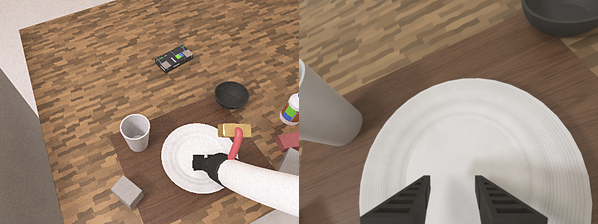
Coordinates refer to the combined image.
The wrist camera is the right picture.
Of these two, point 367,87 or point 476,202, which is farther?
point 367,87

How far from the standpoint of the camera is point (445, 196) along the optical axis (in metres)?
0.16

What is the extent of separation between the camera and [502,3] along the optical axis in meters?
0.26

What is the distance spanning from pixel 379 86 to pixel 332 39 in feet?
0.60

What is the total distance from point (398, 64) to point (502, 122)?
168mm

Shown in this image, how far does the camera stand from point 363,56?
0.29 metres

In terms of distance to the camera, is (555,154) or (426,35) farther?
(426,35)

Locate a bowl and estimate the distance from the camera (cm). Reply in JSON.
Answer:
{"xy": [562, 13], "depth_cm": 21.5}

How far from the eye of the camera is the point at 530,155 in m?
0.15

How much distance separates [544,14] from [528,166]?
0.605 ft

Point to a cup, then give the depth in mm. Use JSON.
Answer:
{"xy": [324, 111], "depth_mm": 177}

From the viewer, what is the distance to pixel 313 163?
225 millimetres

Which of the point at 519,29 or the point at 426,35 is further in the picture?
the point at 426,35

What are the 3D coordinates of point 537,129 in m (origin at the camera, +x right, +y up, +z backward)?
(0.076, -0.015, -0.157)

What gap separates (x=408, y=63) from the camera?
25.7cm

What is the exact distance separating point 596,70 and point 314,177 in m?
0.32

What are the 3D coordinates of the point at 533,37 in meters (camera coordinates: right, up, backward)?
(0.100, 0.088, -0.217)

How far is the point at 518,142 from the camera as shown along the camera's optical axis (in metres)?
0.16

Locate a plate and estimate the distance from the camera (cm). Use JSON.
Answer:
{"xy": [481, 144], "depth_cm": 17.4}

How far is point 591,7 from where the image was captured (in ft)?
0.67
